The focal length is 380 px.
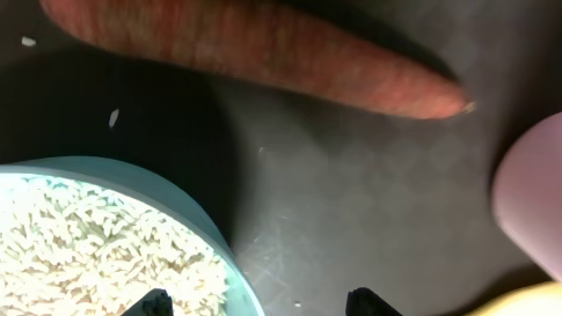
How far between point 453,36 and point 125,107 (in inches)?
4.38

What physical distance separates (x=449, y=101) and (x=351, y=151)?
35 mm

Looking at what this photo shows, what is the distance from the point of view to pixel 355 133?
136 mm

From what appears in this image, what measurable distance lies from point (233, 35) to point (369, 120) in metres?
0.058

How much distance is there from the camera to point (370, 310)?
77mm

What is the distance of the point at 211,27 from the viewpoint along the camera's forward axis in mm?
101

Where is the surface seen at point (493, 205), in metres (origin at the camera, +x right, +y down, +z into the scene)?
(0.084, 0.019, 0.154)

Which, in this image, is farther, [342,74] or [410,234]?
[410,234]

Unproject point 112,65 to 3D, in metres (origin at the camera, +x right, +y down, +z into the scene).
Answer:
(-0.053, -0.029, 0.116)

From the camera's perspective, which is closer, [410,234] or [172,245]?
[172,245]

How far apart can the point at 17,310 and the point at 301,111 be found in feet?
0.393

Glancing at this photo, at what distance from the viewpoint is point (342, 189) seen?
14.1 cm

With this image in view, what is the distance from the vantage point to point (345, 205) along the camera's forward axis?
14.3 centimetres

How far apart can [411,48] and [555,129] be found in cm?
5.8

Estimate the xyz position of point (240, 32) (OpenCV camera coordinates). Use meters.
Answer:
(-0.011, -0.034, 0.103)

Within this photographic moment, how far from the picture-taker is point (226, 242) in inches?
5.51

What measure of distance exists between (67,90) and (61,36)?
1.6 centimetres

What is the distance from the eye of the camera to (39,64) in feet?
0.369

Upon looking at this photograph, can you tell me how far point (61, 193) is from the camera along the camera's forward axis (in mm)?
114

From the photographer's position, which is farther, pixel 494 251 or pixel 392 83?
pixel 494 251

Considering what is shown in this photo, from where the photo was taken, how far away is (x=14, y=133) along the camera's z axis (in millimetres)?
117
